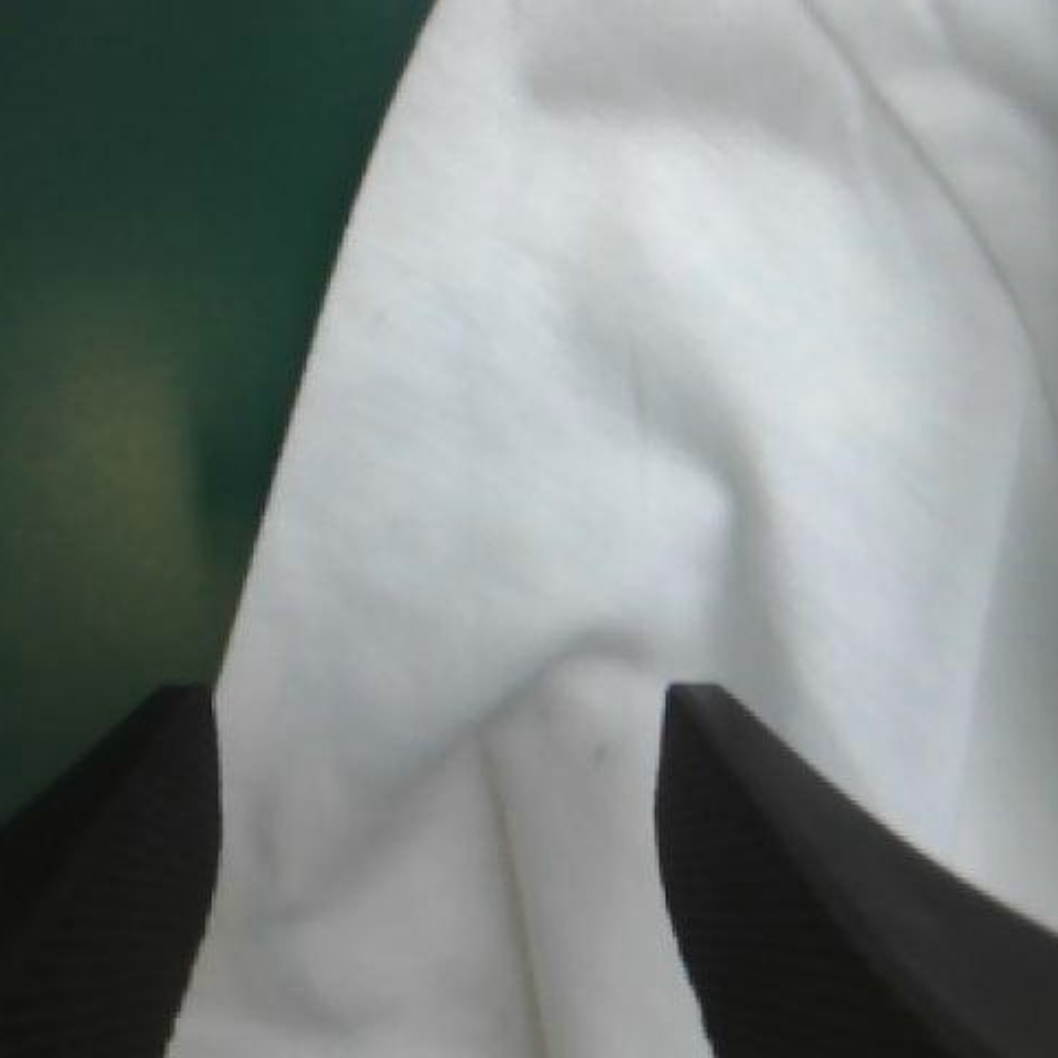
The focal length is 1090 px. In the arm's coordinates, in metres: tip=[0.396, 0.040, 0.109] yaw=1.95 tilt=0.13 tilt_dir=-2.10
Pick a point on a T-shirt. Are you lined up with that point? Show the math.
T-shirt: at (622, 441)
Spot straight below the gripper: (461, 672)
Error right in the image ≈ 0.020 m
Error up in the image ≈ 0.030 m
Image right, in the arm's axes = (cos(yaw), sin(yaw)) = (cos(1.95), sin(1.95)) = (-0.370, 0.929)
Image up, in the arm's axes = (-sin(yaw), cos(yaw)) = (-0.929, -0.370)
Move = error right × image right + error up × image up = 0.020 × (-0.370, 0.929) + 0.030 × (-0.929, -0.370) = (-0.035, 0.007) m
Target = tip + move = (0.396, 0.040) + (-0.035, 0.007) = (0.361, 0.047) m
Length of the move = √((-0.035)² + 0.007²) = 0.036 m
Lined up (within 0.02 m)? 0.036 ≥ 0.02, so no
